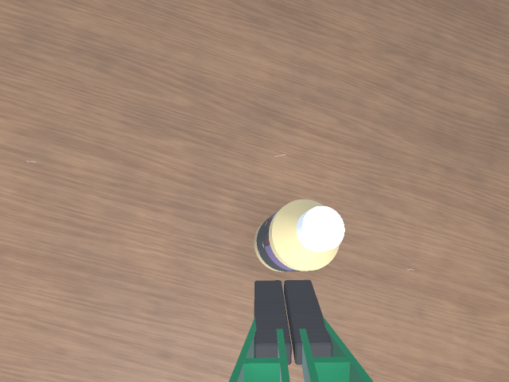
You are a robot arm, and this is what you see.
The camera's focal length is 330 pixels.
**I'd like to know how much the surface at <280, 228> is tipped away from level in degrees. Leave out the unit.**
57

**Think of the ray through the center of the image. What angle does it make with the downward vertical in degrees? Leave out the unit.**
17

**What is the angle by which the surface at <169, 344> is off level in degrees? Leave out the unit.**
0

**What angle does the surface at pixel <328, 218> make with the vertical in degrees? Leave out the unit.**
90

